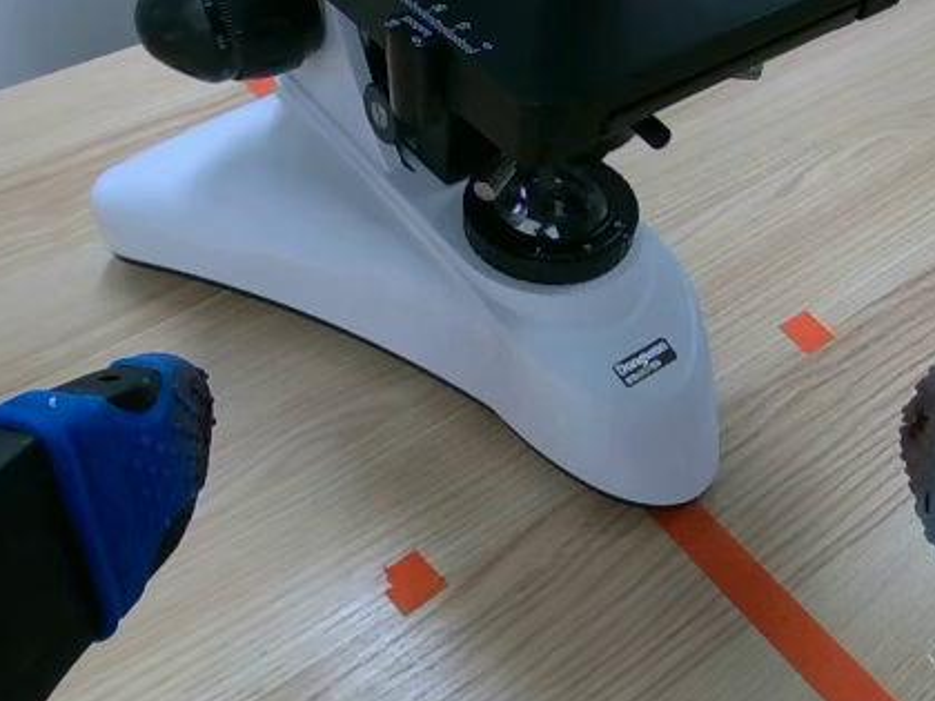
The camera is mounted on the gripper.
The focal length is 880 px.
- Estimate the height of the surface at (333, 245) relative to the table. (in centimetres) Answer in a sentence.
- Its height is 5.4 cm.
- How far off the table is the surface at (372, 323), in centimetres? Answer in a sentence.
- It's 3.2 cm up.
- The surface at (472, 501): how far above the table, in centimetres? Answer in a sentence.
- Its height is 0.0 cm.
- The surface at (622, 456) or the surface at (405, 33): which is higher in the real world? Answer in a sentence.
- The surface at (405, 33) is higher.
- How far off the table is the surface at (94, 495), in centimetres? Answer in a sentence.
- It's 22.1 cm up.
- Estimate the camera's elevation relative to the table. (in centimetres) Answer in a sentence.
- The camera is at 30.1 cm.
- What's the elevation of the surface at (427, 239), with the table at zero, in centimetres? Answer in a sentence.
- It's 7.1 cm up.
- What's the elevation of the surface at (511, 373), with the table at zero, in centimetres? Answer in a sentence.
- Its height is 4.7 cm.
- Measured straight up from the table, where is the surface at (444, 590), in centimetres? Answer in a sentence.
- Its height is 0.0 cm.
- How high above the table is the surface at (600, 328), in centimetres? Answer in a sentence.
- Its height is 6.4 cm.
